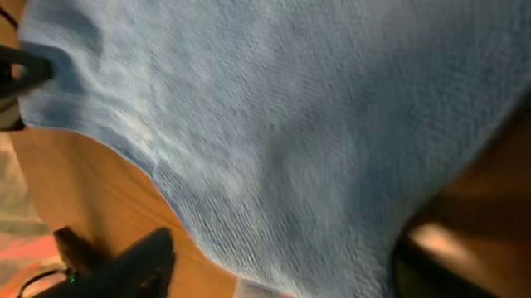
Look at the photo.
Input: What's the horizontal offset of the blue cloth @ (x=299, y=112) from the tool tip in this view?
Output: Right 0.5 inches.
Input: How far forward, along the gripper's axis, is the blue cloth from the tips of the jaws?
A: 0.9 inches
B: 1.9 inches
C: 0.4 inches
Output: A
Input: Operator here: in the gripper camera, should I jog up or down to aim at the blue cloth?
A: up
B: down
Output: A
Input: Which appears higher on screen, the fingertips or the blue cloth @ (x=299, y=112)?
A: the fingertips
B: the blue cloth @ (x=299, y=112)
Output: B
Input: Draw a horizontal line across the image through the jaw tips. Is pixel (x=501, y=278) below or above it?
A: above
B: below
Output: B
